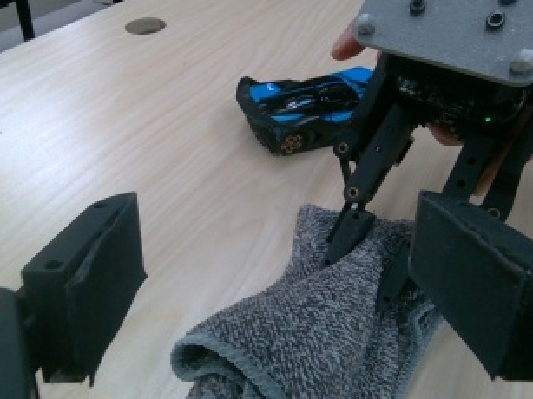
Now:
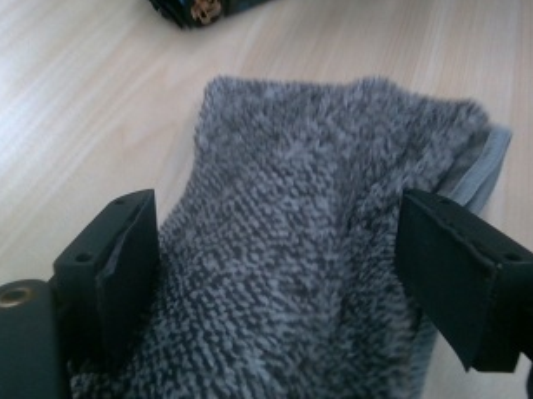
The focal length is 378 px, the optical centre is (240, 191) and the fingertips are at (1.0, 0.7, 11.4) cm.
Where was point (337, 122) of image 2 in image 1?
[383, 244]
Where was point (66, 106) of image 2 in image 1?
[192, 193]
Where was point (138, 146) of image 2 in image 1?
[238, 229]
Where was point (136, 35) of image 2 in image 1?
[241, 152]
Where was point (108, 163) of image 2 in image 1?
[217, 238]
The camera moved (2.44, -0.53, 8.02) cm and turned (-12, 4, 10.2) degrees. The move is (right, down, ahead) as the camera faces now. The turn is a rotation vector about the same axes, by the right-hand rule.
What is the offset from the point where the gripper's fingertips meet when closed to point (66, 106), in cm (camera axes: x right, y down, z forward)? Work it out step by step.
In image 1: (192, 193)
Lens distortion: small
With the camera's turn undone = (192, 193) rotated by (12, -4, -10.2) degrees = (158, 124)
Shift in x = 158 - 66 = 92 px
Pixels from centre = 158 - 240 = -82 px
Depth = (focal length · move right - pixels from centre · move ahead) / shift = (378 · 2.44 - (-82) · 8.02) / 92 = (922.32 - (-657.64)) / 92 = 1579.96 / 92 = 17.2 cm
Right of the camera = (x - centre x) · depth / focal length = (66 - 240) · 17.2 / 378 = -7.9 cm
Down from the camera = (y - centre y) · depth / focal length = (106 - 191) · 17.2 / 378 = -3.9 cm
Offset = (right, down, depth) - fingertips = (-7.9, -3.9, 17.2) - (1.0, 0.7, 11.4) = (-8.9, -4.6, 5.8) cm
Is that point where the fingertips would close? no
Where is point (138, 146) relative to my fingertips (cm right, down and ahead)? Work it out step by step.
In image 1: (238, 229)
Lens distortion: small
With the camera's turn undone = (238, 229) rotated by (12, -4, -10.2) degrees = (211, 152)
Shift in x = 211 - 138 = 73 px
Pixels from centre = 211 - 240 = -29 px
Depth = (focal length · move right - pixels from centre · move ahead) / shift = (378 · 2.44 - (-29) · 8.02) / 73 = (922.32 - (-232.58)) / 73 = 1154.9 / 73 = 15.8 cm
Right of the camera = (x - centre x) · depth / focal length = (138 - 240) · 15.8 / 378 = -4.3 cm
Down from the camera = (y - centre y) · depth / focal length = (146 - 191) · 15.8 / 378 = -1.9 cm
Offset = (right, down, depth) - fingertips = (-4.3, -1.9, 15.8) - (1.0, 0.7, 11.4) = (-5.3, -2.6, 4.4) cm
Is that point where the fingertips would close? no
